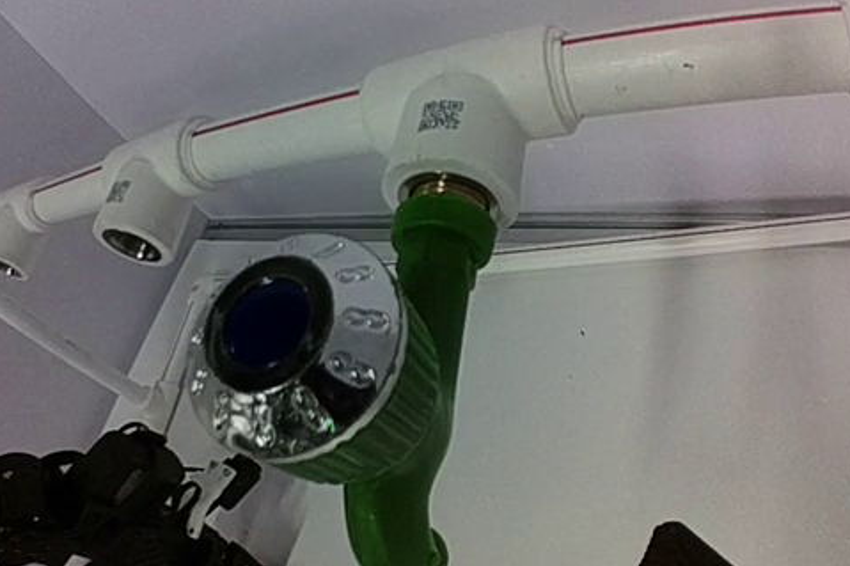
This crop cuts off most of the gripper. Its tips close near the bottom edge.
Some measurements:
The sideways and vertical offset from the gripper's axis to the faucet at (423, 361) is 0.1 centimetres to the right and 2.0 centimetres up.
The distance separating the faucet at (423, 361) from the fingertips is 3.7 centimetres.
